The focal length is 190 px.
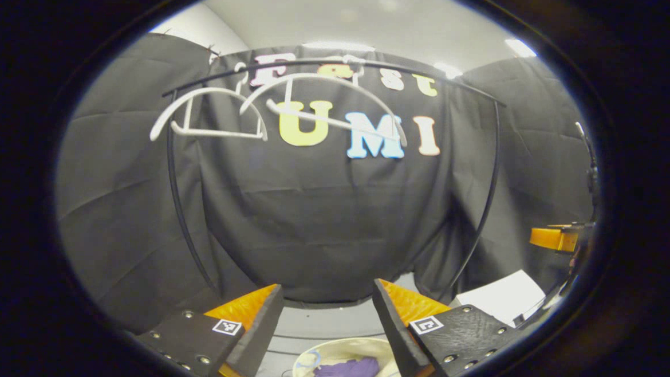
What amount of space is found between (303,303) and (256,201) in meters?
0.90

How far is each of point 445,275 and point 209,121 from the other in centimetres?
213.2

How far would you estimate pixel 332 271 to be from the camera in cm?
109.7

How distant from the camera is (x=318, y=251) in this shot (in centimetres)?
107.6

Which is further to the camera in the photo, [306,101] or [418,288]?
[418,288]

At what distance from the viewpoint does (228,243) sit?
0.99 m

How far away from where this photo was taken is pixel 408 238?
121.3 cm

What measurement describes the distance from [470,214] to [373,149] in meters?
0.77

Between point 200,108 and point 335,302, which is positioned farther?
point 335,302

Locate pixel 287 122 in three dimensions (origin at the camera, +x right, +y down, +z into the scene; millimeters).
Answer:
(-285, -461, 1018)

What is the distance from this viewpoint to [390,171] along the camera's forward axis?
1.10 meters

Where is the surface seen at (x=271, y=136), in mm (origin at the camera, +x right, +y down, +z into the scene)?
(-370, -356, 993)

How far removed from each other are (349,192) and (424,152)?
607 millimetres

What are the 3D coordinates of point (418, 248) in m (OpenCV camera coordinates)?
(0.681, 0.539, 1.291)

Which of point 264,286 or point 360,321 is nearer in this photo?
point 360,321

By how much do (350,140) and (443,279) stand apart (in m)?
1.39

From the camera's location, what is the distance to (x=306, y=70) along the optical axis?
99.1 centimetres

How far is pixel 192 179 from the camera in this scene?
0.83m

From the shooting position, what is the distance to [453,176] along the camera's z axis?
109.5 cm

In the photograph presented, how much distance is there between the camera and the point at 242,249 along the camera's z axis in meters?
1.01

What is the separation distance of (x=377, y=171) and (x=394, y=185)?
156 mm
